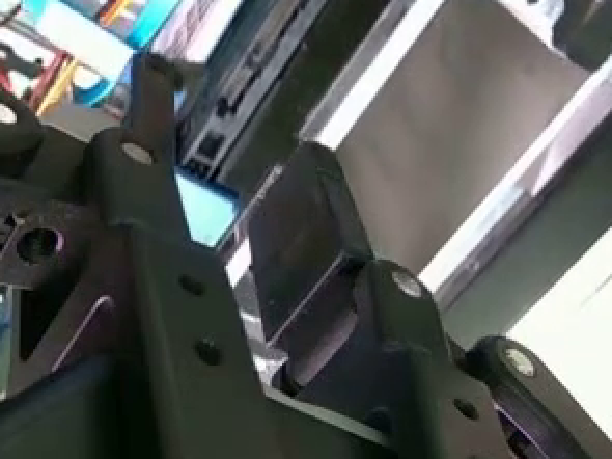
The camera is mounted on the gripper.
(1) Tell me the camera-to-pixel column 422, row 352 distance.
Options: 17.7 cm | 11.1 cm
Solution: 11.1 cm
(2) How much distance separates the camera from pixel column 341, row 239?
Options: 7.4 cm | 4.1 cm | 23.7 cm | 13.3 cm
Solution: 13.3 cm
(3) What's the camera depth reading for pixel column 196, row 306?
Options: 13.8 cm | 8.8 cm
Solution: 8.8 cm
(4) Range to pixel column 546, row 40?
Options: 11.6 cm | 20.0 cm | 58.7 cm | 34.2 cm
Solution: 20.0 cm
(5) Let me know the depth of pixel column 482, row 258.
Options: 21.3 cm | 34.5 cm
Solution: 21.3 cm
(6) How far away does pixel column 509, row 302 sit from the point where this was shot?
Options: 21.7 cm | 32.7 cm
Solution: 21.7 cm
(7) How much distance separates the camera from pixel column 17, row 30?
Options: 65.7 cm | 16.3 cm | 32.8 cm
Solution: 32.8 cm
